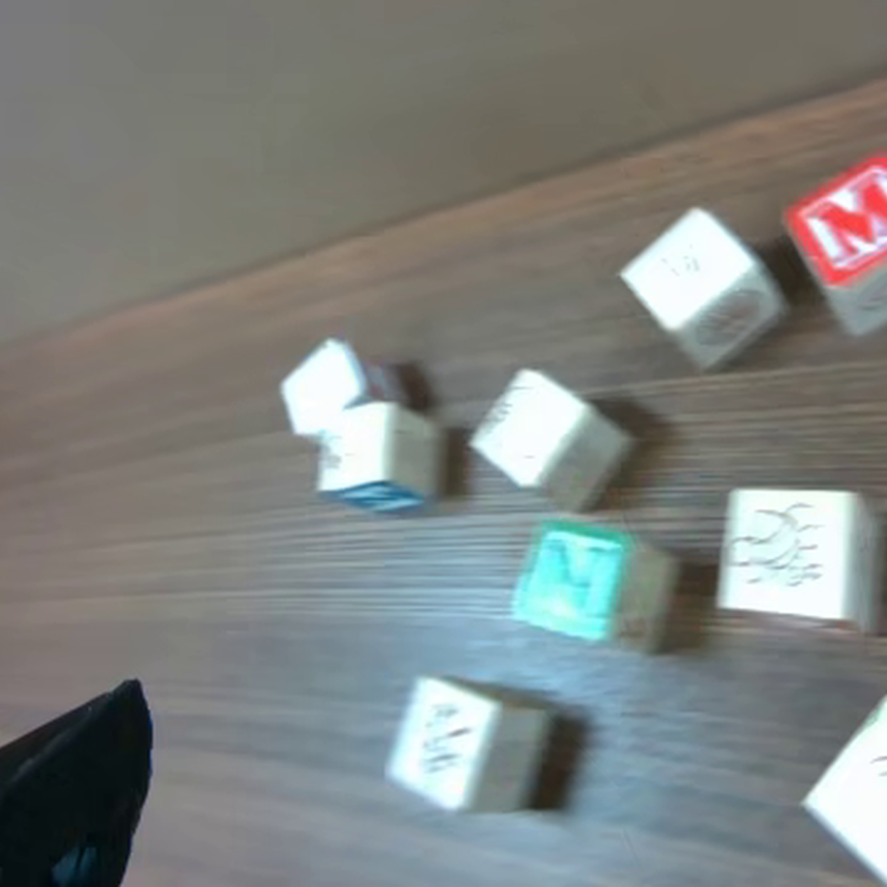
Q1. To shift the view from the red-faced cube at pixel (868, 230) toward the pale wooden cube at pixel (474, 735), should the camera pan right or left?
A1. left

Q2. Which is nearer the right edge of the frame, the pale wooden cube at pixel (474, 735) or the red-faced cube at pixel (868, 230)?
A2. the red-faced cube

